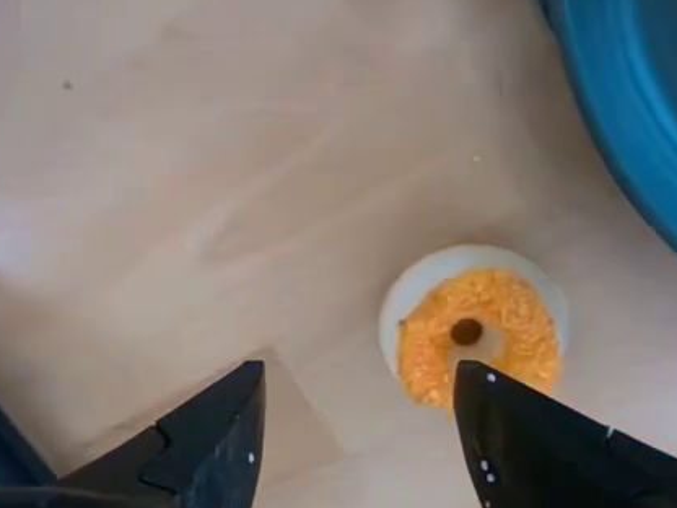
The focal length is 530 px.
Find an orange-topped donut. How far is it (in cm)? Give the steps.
Position in the image: (489, 295)
Edges: (397, 349), (554, 323)
Apparent size = sqrt((554 - 397)^2 + (349 - 323)^2) = 159 px
True size ≈ 4.0 cm
Depth = focal length * true size / apparent size = 530 * 4.0 / 159 = 13.3 cm
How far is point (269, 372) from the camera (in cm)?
17.7
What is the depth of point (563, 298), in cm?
14.9
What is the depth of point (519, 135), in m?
0.14
